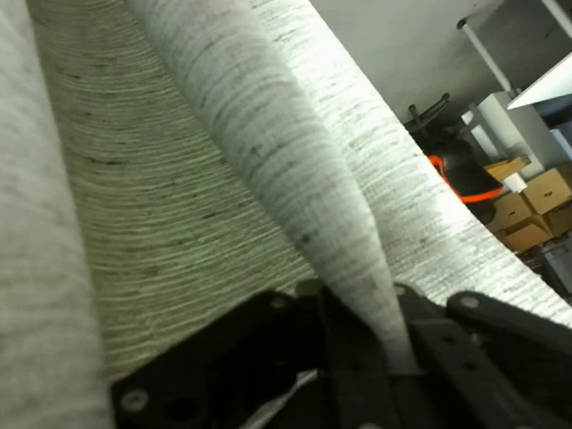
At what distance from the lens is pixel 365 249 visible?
0.11 meters

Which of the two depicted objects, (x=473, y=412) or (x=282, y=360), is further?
(x=282, y=360)

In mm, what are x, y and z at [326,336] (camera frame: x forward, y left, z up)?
(99, -9, -28)

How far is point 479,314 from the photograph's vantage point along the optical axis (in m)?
0.12

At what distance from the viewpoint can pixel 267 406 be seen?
0.380 feet

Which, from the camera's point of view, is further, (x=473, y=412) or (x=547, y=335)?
(x=547, y=335)

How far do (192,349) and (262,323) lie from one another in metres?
0.02

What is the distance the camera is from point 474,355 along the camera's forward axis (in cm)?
9.4

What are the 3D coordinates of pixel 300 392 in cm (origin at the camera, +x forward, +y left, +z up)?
(9.1, -0.3, -3.7)

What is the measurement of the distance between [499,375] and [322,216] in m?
0.05

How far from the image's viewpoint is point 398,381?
94mm

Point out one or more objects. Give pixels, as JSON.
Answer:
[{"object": "curtain", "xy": [288, 154]}]

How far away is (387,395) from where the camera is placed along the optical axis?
7.9 cm

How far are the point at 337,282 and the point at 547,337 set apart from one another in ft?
0.17

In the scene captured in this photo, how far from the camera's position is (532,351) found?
4.22 inches

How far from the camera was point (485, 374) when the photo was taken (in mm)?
88

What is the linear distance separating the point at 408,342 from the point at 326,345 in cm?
2.1
